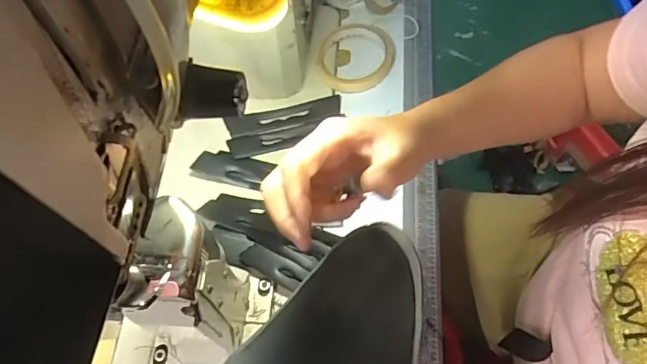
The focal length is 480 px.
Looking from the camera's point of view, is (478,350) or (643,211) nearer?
(643,211)

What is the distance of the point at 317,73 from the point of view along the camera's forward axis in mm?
550

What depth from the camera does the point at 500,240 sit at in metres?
0.575

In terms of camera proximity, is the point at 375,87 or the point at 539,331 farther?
the point at 375,87

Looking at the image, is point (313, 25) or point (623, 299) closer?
point (623, 299)

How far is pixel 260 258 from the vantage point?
1.479 feet

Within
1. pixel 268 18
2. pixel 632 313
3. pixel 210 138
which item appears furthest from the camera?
pixel 210 138

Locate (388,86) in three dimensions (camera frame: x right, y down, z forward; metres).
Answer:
(0.074, -0.109, 0.544)

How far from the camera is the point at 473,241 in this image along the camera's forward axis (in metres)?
0.601

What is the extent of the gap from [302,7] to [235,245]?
263mm

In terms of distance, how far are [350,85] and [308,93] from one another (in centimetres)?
4.8

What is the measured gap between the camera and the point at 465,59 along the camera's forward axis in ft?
4.724

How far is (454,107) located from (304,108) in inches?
9.07

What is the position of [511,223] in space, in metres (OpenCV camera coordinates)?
(0.227, 0.050, 0.582)

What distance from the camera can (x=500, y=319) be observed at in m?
0.575

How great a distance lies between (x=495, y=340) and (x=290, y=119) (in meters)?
0.362

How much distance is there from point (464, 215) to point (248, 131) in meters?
0.298

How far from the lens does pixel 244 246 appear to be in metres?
0.458

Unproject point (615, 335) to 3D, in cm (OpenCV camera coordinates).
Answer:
(16.7, 8.8, 27.5)

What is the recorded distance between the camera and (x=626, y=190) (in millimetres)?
284

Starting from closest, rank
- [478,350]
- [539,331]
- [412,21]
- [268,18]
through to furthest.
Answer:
[268,18] < [539,331] < [412,21] < [478,350]

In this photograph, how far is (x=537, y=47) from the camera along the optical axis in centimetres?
41.6

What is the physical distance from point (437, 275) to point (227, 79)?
0.343m
